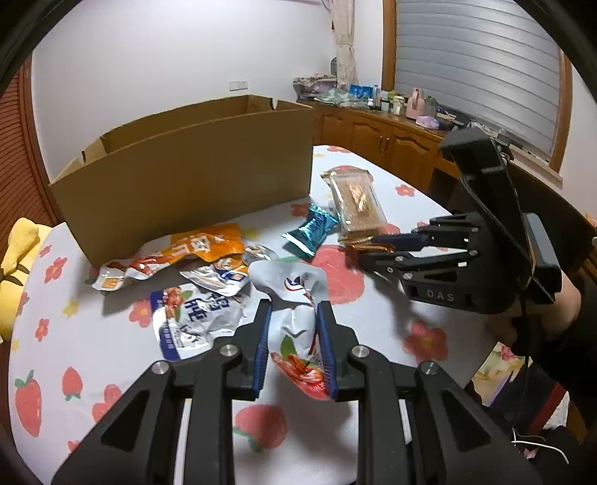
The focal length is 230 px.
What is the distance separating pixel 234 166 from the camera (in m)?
0.23

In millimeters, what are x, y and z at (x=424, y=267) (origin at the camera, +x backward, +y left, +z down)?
(-150, -94, 14)

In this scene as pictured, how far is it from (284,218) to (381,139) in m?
1.38

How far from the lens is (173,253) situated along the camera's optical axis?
201 millimetres

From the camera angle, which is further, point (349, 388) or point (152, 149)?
point (152, 149)

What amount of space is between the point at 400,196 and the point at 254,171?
0.22 meters

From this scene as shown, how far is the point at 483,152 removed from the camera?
8.1cm

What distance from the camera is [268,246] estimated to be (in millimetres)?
237

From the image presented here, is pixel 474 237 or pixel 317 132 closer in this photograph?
pixel 474 237

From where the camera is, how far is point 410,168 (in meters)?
1.21

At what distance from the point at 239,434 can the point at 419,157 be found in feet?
4.66

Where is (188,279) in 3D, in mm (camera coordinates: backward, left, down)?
(-199, 102, 30)

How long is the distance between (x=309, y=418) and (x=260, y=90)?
230.8 centimetres

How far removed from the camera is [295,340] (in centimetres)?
10.9

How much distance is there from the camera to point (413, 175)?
3.969ft

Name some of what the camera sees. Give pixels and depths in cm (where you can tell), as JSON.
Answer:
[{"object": "crumpled white pouch", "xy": [299, 328], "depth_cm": 11.0}, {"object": "cloth", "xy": [93, 336]}]

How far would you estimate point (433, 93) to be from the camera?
1190mm

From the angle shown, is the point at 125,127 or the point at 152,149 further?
the point at 125,127
